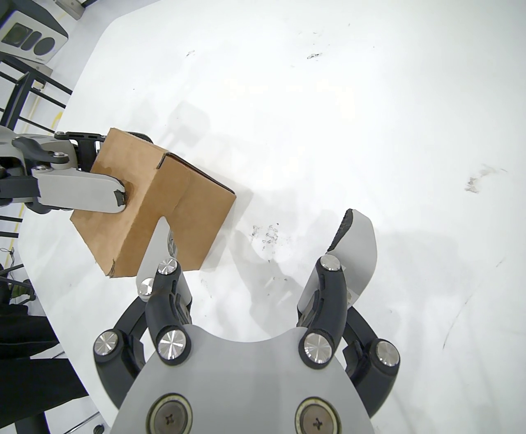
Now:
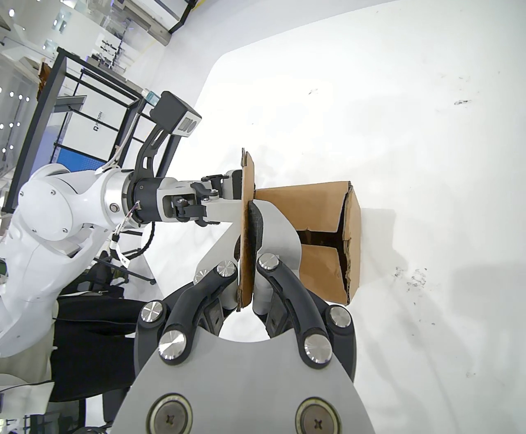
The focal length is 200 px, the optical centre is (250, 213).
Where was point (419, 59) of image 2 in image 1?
[281, 17]
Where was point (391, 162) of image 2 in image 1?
[252, 120]
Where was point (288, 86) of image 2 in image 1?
[169, 49]
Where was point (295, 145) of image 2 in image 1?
[170, 111]
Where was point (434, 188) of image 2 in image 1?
[286, 142]
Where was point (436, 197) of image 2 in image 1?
[288, 150]
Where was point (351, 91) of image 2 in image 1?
[223, 51]
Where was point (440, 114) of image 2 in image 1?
[295, 69]
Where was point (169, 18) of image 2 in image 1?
out of view
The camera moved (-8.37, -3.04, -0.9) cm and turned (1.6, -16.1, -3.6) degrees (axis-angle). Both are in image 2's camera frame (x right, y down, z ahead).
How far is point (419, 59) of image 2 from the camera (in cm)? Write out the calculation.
In image 1: (281, 17)
Lens distortion: too large to triangulate
Estimated depth ≈ 18.9 cm
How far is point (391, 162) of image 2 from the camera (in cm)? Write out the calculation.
In image 1: (252, 120)
Lens distortion: too large to triangulate
Estimated depth ≈ 19.2 cm
